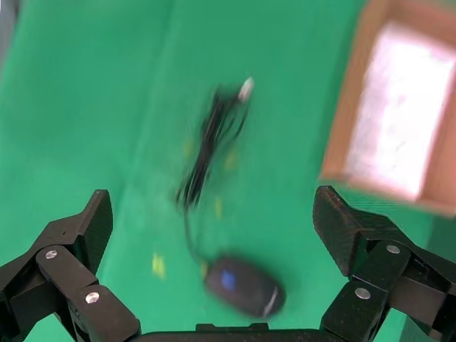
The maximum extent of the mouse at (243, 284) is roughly 96 millimetres.
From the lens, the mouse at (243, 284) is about 384 millimetres away.
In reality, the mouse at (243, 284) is 56 millimetres wide.
